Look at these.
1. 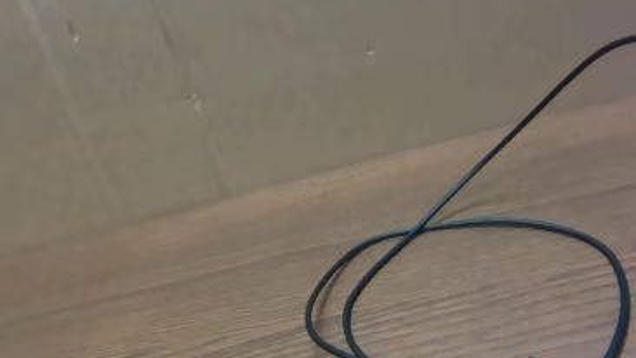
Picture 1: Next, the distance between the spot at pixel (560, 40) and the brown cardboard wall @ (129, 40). I get 43.0 centimeters.
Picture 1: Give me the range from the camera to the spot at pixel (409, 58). 58.8 centimeters.
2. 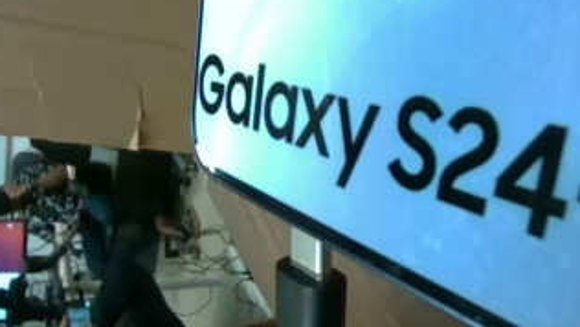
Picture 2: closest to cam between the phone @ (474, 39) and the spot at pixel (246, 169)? The phone @ (474, 39) is nearer the lens.
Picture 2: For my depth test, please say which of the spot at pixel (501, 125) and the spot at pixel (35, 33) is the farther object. Looks like the spot at pixel (35, 33).
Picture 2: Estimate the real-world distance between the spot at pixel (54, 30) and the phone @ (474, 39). 76.1 centimeters
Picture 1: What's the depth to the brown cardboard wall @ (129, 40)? 58.4 centimeters from the camera.
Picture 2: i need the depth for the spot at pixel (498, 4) Roughly 4.8 centimeters from the viewpoint.
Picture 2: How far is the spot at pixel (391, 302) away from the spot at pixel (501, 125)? 42.4 centimeters or so.
